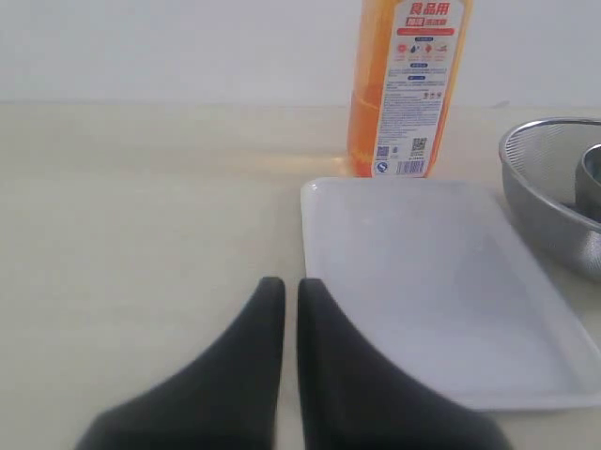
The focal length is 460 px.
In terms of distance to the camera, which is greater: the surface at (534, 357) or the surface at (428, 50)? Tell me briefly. The surface at (428, 50), I'd say.
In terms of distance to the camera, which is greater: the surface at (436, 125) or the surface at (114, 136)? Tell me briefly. The surface at (114, 136), I'd say.
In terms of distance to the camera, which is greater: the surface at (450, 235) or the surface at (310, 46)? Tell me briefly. The surface at (310, 46), I'd say.
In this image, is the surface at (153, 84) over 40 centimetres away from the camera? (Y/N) Y
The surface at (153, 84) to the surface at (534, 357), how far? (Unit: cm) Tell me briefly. roughly 56 centimetres
